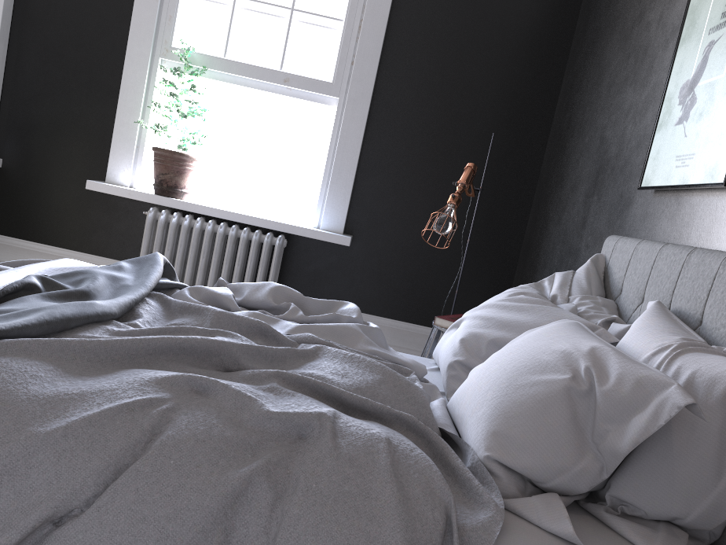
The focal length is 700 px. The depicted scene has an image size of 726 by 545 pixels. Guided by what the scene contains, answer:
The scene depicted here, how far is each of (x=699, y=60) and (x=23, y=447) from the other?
8.91ft

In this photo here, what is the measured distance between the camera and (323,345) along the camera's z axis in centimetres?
224

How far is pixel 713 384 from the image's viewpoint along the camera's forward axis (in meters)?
1.62

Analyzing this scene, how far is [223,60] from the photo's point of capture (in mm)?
5268

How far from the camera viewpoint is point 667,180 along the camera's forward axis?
282 centimetres

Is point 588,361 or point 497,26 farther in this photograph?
point 497,26

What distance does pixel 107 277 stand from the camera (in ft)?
8.15

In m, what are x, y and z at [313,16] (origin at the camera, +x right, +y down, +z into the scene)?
(-0.37, -1.89, 5.24)

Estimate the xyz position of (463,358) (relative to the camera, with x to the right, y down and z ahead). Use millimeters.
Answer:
(360, 308, 2486)

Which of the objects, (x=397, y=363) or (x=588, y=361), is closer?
(x=588, y=361)

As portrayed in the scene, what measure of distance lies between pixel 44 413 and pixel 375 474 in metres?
0.73

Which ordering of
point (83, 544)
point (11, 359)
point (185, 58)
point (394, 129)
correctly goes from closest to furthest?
point (83, 544) < point (11, 359) < point (185, 58) < point (394, 129)

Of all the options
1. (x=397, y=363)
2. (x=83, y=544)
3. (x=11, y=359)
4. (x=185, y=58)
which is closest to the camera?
(x=83, y=544)

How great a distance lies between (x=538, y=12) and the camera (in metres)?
5.28

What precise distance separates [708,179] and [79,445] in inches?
86.3

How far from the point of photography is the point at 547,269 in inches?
180

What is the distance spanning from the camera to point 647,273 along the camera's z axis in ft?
8.26

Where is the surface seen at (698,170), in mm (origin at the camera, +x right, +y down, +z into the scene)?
(1238, -376, 2556)

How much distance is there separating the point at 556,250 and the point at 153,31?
3.32m

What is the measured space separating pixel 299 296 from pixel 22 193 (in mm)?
3752

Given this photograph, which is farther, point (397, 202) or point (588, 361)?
point (397, 202)

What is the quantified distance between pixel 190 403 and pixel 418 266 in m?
3.98

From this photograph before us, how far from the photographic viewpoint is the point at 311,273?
5.53m
